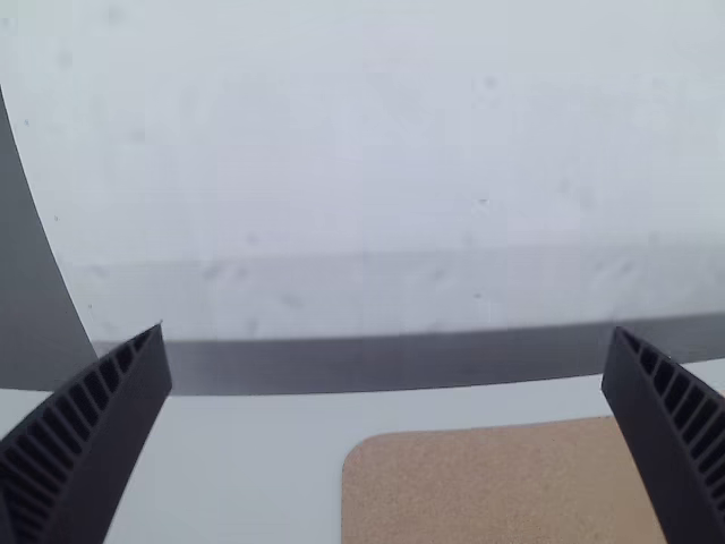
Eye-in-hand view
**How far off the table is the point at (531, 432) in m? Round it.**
0.00 meters

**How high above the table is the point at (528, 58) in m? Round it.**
0.19 meters

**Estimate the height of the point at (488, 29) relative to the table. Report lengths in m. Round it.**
0.22 meters

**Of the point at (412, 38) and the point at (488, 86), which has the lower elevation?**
the point at (488, 86)

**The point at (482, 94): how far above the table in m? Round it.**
0.14 meters

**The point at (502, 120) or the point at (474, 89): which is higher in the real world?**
the point at (474, 89)

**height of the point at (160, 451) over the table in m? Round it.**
0.00 meters

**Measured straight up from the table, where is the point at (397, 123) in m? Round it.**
0.11 meters

